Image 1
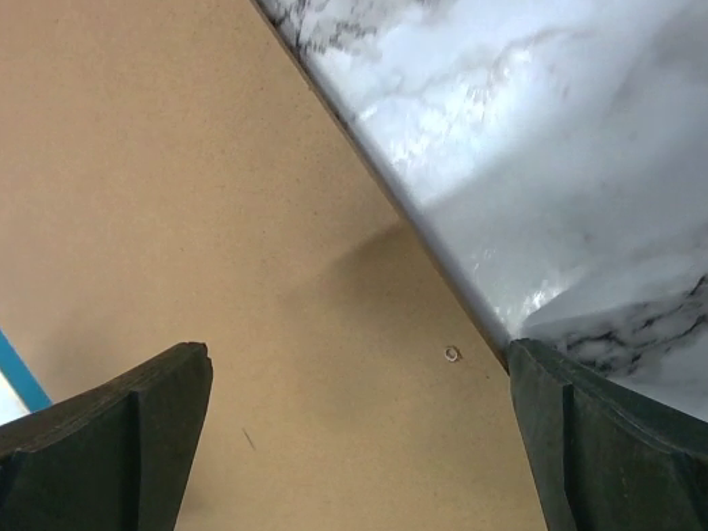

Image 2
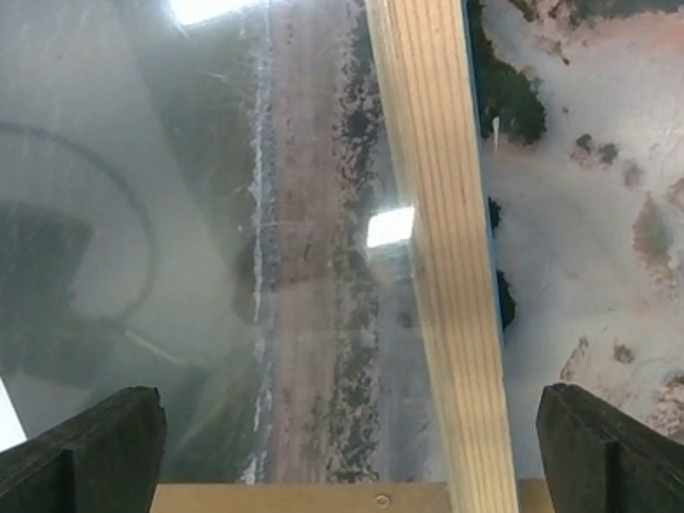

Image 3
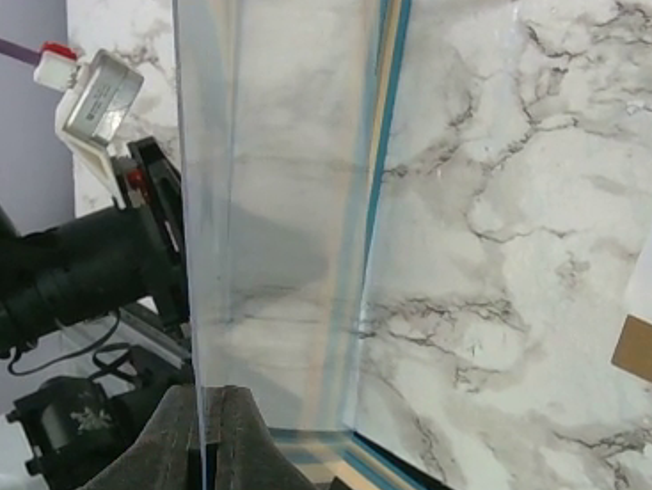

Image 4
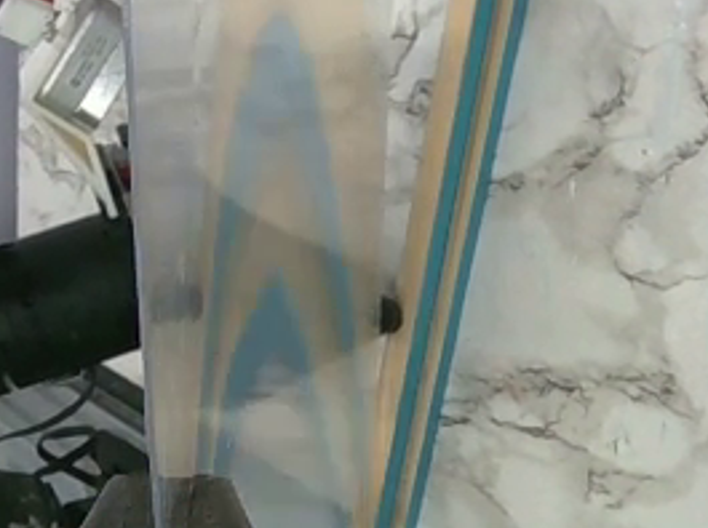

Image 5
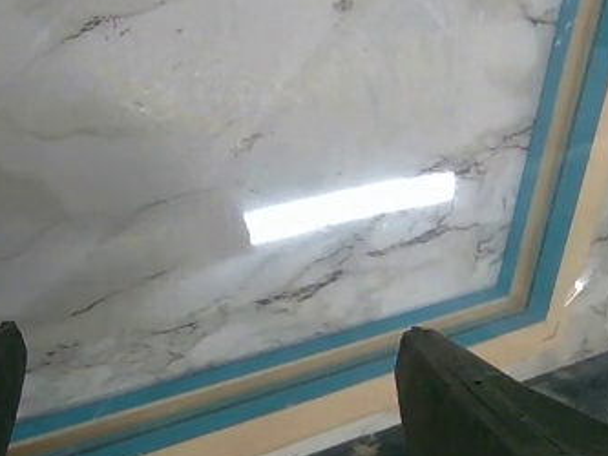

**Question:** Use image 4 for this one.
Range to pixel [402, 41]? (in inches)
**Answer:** 17.8 in

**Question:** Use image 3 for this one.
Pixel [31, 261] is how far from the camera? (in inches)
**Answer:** 13.7 in

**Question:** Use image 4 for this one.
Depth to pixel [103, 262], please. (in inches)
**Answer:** 15.1 in

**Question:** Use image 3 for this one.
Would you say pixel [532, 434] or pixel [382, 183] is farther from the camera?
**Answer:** Pixel [382, 183]

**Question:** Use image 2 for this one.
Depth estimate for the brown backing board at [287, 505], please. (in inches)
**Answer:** 8.3 in

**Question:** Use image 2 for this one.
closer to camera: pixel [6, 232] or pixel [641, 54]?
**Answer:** Pixel [641, 54]

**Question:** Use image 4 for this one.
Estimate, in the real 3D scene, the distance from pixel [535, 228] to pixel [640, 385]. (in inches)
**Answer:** 2.8 in

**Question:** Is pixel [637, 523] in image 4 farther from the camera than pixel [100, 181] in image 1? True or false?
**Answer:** True

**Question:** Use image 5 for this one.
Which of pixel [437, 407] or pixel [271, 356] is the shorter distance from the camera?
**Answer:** Pixel [437, 407]

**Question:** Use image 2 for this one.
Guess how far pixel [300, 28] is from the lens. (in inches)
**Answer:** 6.1 in

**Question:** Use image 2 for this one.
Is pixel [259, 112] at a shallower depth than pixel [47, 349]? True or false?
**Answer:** True

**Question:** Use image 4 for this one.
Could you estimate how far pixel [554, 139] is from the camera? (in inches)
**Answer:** 15.7 in

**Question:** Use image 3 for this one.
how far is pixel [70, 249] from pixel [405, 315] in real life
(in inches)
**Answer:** 7.6 in

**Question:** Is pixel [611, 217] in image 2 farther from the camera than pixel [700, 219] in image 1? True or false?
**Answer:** True

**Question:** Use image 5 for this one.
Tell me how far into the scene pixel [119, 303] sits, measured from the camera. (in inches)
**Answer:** 7.1 in

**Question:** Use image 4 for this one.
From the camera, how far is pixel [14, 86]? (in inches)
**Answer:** 31.1 in

